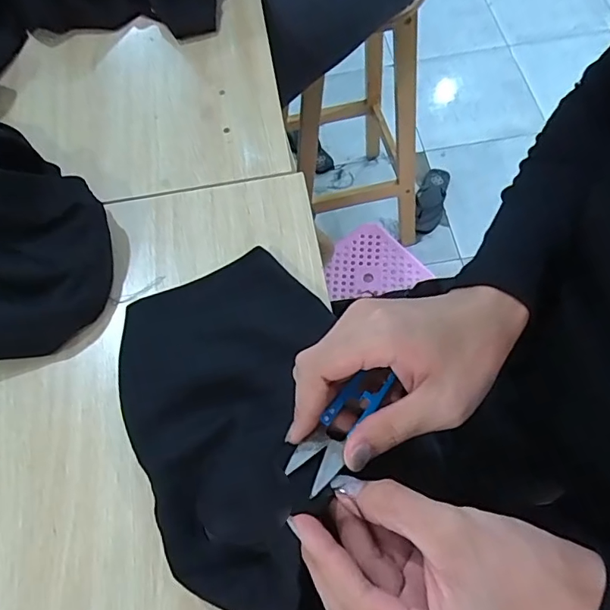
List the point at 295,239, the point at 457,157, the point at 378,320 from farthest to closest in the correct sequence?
the point at 457,157 → the point at 295,239 → the point at 378,320

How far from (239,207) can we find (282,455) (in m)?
0.341

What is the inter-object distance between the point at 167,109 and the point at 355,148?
1089 millimetres

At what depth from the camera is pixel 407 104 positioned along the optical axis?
3.525ft

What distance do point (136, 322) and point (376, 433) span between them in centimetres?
29.4

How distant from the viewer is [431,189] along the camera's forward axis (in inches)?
60.60

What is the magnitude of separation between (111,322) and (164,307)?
0.060 meters

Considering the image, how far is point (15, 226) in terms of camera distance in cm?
49.4

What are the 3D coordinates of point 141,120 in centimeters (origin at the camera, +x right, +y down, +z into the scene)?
(-21.0, -23.6, 62.9)

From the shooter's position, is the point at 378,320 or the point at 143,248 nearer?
the point at 378,320

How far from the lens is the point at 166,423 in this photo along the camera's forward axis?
0.448 meters

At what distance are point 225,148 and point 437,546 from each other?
0.507 metres

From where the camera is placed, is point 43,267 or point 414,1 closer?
point 43,267

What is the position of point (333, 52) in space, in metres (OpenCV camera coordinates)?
(0.045, -0.404, 0.809)

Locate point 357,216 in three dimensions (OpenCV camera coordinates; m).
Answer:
(0.147, -0.252, 1.427)

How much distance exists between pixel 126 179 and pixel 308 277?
258 mm

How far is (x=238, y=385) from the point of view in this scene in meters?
0.470

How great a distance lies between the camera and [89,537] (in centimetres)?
42.5

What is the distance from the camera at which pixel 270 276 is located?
0.510 meters

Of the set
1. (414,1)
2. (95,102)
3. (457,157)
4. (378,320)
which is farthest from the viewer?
(457,157)

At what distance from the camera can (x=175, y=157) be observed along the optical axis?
60.4cm

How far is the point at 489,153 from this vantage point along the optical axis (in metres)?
1.604

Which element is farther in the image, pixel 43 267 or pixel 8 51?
pixel 8 51
